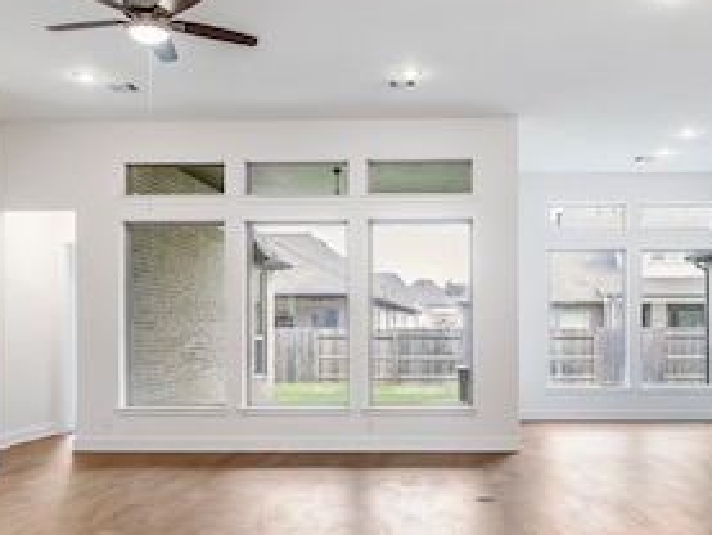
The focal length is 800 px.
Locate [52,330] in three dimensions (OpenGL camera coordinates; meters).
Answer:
(-3.67, -0.80, -10.06)

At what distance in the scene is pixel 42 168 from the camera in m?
8.57

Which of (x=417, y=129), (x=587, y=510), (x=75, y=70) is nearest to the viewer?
(x=587, y=510)

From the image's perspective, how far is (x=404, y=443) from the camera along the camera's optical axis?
7.95m

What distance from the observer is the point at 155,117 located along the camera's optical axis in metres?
8.34

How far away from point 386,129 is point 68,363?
516 centimetres

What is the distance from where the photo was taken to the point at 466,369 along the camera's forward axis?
8017 millimetres

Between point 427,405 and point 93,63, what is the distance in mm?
4341

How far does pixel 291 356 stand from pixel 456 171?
2.55m

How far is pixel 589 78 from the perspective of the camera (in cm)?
676

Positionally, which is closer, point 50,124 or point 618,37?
point 618,37

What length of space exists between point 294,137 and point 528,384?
15.7ft

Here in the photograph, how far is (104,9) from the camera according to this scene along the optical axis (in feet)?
18.2

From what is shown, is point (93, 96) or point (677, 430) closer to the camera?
point (93, 96)

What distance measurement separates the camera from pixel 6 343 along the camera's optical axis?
911 cm

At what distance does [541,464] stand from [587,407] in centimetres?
366

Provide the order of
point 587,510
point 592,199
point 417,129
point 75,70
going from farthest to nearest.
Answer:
point 592,199 → point 417,129 → point 75,70 → point 587,510

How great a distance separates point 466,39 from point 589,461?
394cm

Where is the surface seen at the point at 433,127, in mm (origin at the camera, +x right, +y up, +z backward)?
(811, 1407, -8142)

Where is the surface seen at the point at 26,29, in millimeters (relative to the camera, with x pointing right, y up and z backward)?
(-2306, 1670, -5982)

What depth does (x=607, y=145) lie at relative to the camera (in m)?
9.12

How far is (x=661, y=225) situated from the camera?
10645 millimetres
